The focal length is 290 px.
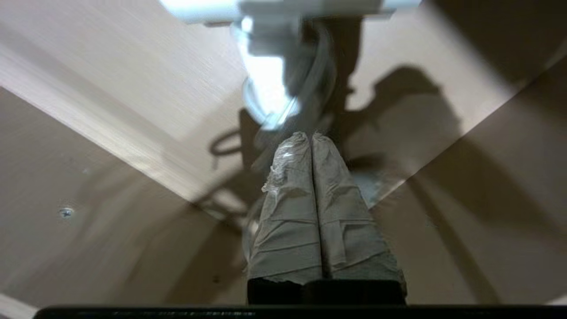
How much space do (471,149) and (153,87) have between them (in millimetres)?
244

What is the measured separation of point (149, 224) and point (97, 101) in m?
0.10

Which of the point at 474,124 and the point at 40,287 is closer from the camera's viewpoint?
the point at 40,287

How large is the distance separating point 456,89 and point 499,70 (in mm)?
30

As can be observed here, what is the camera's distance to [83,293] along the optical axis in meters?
0.16

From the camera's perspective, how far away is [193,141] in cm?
23.4

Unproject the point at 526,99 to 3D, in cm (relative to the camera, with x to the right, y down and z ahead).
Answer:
(17.1, -4.2, 19.8)

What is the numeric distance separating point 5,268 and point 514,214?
0.928 feet

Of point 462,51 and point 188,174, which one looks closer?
point 462,51

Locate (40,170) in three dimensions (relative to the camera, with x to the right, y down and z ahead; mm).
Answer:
(-167, 8, 191)

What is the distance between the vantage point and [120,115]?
22.3 centimetres

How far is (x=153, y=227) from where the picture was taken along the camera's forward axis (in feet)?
0.72

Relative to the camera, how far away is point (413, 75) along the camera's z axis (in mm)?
201

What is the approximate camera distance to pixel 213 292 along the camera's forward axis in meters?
0.21

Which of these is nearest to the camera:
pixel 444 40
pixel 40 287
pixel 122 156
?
pixel 40 287

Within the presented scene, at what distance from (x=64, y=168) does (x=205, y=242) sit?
0.389 feet

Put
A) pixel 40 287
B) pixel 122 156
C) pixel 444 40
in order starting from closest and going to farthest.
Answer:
pixel 40 287
pixel 444 40
pixel 122 156

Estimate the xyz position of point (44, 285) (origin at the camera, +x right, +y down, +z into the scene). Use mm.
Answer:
(-130, 69, 152)

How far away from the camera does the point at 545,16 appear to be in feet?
0.61

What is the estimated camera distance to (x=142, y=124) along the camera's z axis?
8.91 inches

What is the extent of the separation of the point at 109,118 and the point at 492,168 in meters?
0.28

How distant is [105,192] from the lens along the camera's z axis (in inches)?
8.35

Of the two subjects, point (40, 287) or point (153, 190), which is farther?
point (153, 190)
